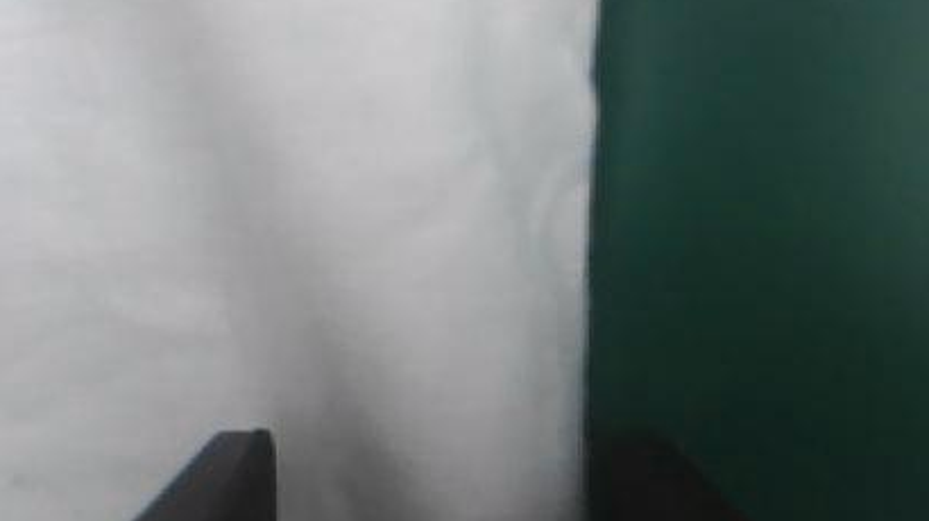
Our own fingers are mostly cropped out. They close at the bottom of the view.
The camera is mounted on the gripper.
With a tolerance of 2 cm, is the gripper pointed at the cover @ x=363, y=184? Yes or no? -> no
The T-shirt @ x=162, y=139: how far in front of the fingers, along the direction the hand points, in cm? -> 2.1
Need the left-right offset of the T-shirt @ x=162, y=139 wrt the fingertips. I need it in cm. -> left by 3.2
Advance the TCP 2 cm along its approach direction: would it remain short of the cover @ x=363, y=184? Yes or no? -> no
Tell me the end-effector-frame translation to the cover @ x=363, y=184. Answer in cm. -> left by 0.8; up by 3.6; forward by 0.7
